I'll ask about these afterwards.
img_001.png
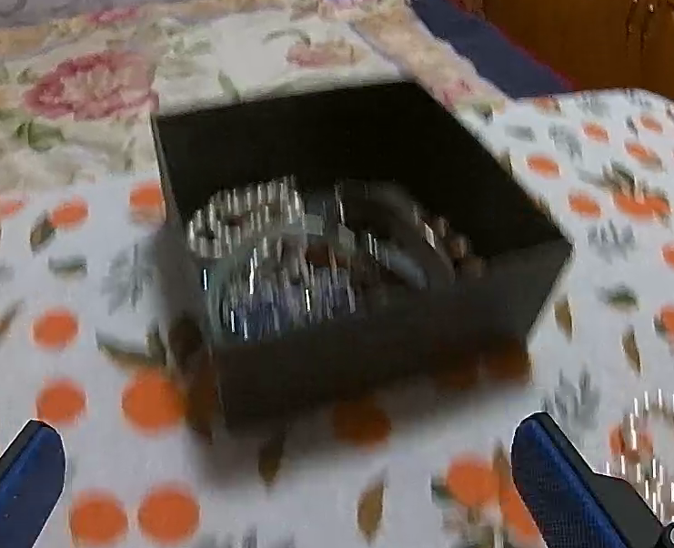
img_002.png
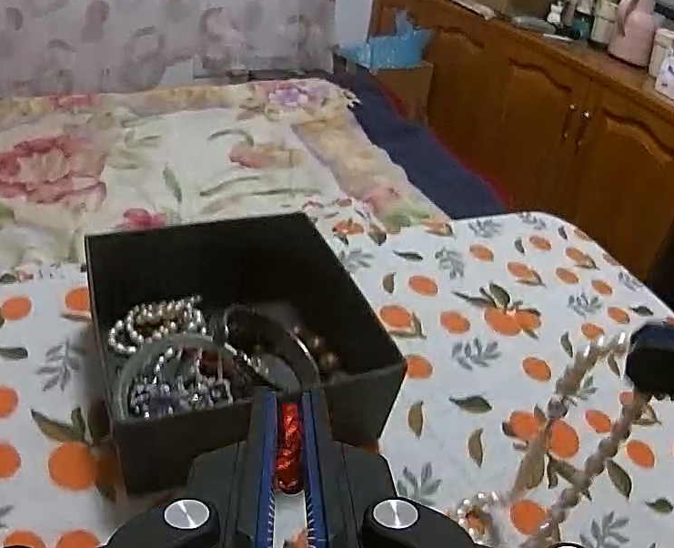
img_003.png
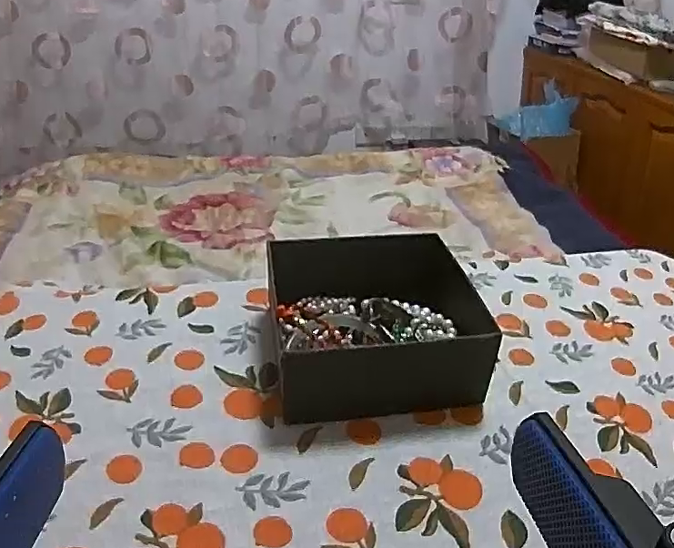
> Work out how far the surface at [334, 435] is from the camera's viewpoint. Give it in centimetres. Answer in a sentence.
From the viewpoint of this photo, the surface at [334, 435] is 31.7 cm away.
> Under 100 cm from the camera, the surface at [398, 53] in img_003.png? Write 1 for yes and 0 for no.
0
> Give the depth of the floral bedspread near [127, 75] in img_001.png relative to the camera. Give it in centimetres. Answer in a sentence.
The camera is separated from the floral bedspread near [127, 75] in img_001.png by 94.2 cm.
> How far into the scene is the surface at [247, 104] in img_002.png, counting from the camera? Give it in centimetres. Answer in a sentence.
The distance from the camera to the surface at [247, 104] in img_002.png is 130.7 cm.
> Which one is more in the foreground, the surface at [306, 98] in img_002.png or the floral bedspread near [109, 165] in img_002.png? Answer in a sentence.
Between the surface at [306, 98] in img_002.png and the floral bedspread near [109, 165] in img_002.png, the lens is nearest to the floral bedspread near [109, 165] in img_002.png.
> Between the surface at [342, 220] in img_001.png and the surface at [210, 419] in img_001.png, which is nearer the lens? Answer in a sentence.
Between the surface at [210, 419] in img_001.png and the surface at [342, 220] in img_001.png, the one more in the foreground is the surface at [210, 419] in img_001.png.
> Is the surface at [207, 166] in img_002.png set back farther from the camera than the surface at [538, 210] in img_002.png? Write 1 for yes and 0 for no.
0
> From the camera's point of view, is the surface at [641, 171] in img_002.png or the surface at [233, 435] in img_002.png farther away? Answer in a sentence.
In terms of distance to the camera, between the surface at [233, 435] in img_002.png and the surface at [641, 171] in img_002.png the larger belongs to the surface at [641, 171] in img_002.png.
